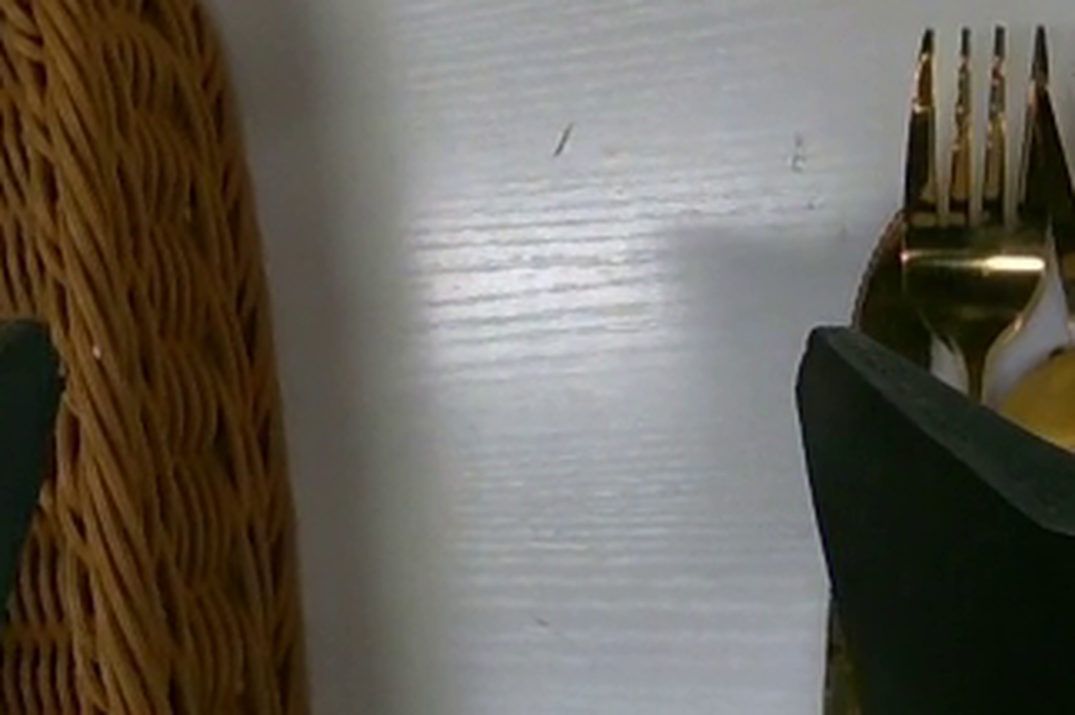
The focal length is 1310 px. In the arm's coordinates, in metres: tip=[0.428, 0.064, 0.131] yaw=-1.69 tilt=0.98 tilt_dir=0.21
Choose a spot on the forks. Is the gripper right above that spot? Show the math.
Forks: at (1033, 247)
Spot straight below the gripper: (702, 306)
Error right in the image ≈ 0.058 m
Error up in the image ≈ 0.011 m
Image right, in the arm's axes = (cos(yaw), sin(yaw)) = (cos(-1.69), sin(-1.69)) = (-0.119, -0.993)
Image up, in the arm's axes = (-sin(yaw), cos(yaw)) = (0.993, -0.119)
Move = error right · image right + error up · image up = 0.058 · (-0.119, -0.993) + 0.011 · (0.993, -0.119) = (0.004, -0.059) m
Target = tip + move = (0.428, 0.064) + (0.004, -0.059) = (0.432, 0.005) m
Length of the move = √(0.004² + (-0.059)²) = 0.059 m
Lined up (within 0.02 m)? 0.059 ≥ 0.02, so no
